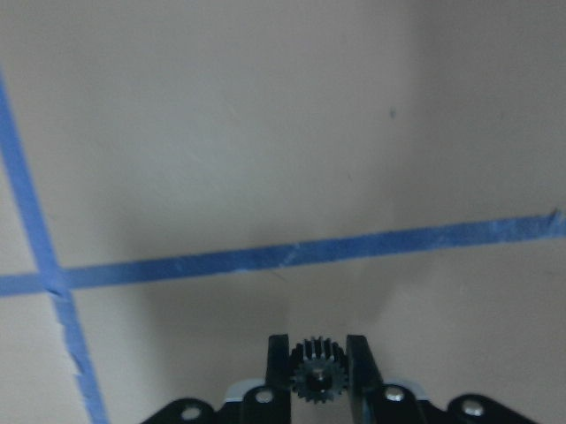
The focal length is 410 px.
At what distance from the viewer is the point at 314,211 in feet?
0.543

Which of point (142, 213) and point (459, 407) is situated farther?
point (142, 213)

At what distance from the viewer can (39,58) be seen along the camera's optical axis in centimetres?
15.3

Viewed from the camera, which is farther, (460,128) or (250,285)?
(250,285)

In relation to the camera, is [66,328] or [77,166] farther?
[66,328]

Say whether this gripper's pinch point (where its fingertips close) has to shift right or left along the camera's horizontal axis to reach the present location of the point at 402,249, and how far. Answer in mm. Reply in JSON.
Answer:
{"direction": "right", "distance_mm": 36}

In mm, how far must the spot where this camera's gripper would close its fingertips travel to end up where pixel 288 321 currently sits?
24

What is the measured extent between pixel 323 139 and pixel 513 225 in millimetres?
84

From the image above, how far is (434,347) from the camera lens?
18.0 centimetres

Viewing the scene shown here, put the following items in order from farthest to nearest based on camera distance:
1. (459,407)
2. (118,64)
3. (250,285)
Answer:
1. (250,285)
2. (118,64)
3. (459,407)

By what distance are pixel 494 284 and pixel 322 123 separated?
99 millimetres

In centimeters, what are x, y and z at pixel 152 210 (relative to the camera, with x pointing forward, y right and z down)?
(16.8, -5.4, -0.1)

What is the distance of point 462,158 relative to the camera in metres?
0.158

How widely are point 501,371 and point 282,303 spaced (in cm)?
10.3

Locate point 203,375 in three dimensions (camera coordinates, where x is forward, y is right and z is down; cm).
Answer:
(18.8, -3.7, 7.4)

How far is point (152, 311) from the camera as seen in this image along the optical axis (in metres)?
0.180

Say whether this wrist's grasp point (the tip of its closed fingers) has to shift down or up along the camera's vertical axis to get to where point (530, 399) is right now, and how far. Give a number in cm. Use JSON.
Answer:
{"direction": "down", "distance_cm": 2.7}

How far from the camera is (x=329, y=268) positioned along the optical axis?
172 millimetres

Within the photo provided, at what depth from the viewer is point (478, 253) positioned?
16.8cm

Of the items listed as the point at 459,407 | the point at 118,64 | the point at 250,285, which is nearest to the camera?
the point at 459,407

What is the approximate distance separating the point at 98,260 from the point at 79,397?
7.3cm

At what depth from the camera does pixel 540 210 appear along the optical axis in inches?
6.40

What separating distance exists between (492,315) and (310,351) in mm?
86

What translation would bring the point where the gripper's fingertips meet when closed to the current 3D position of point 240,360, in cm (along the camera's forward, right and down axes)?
(2.5, -3.2, 0.9)

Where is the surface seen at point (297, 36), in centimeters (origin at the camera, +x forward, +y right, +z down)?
(14.8, 0.4, -6.4)

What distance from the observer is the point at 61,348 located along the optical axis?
0.612 ft

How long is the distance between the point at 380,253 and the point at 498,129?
6.5 centimetres
